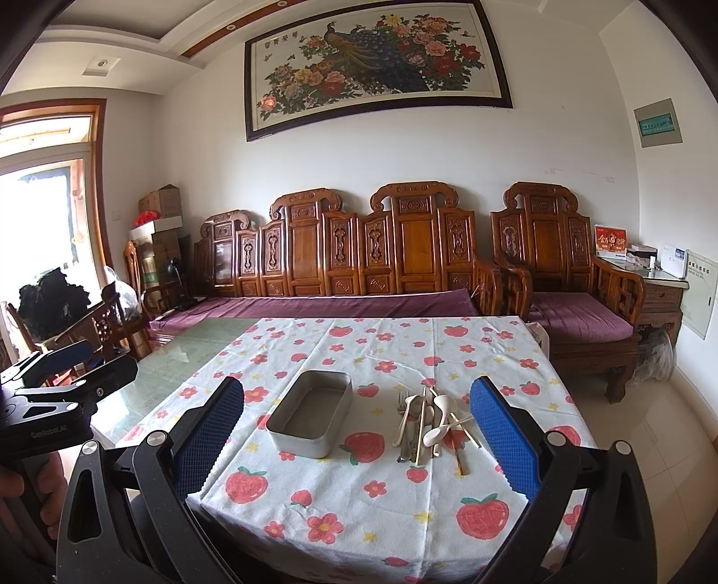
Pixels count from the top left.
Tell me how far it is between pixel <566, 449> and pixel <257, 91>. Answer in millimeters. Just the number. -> 2309
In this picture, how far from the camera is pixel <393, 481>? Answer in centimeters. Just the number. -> 38
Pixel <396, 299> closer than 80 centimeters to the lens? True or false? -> false
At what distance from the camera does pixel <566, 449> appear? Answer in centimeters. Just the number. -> 6
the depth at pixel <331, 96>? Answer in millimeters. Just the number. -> 1433
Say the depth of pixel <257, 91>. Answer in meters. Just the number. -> 1.51
